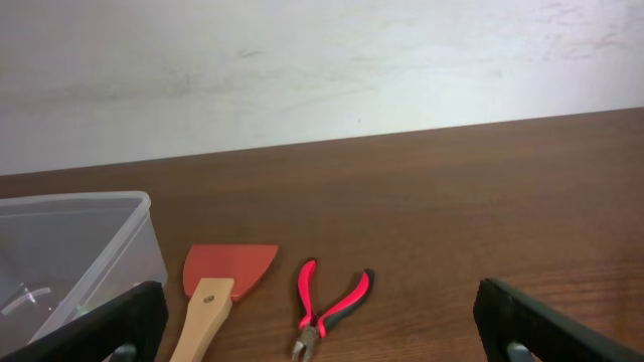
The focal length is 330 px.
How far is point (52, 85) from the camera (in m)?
0.546
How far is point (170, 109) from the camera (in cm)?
58.3
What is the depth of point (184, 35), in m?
0.532
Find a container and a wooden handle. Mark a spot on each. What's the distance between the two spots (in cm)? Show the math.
Container: at (78, 246), depth ≈ 32.7 cm
Wooden handle: at (211, 302), depth ≈ 29.7 cm
Gap across the image ≈ 15.2 cm
Depth gap = 32.7 - 29.7 = 3.0 cm
Distance = √(gap across the image² + depth gap²) = √(15.2² + 3.0²) = 15.5 cm
